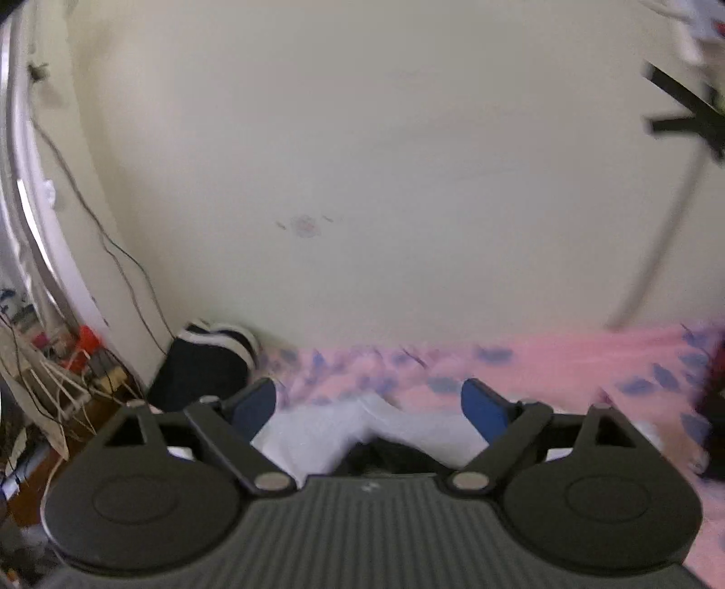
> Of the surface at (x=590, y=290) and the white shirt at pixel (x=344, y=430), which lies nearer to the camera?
the surface at (x=590, y=290)
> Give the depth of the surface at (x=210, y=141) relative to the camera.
0.434 m
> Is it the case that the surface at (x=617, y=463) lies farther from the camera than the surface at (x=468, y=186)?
no
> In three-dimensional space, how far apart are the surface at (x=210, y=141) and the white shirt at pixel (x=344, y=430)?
0.461 m
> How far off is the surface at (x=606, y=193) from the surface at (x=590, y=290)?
0.114 m
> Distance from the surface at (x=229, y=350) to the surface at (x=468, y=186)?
0.463 m
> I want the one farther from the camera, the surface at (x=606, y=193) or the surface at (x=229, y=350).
the surface at (x=229, y=350)
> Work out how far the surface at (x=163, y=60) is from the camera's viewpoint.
0.380 m
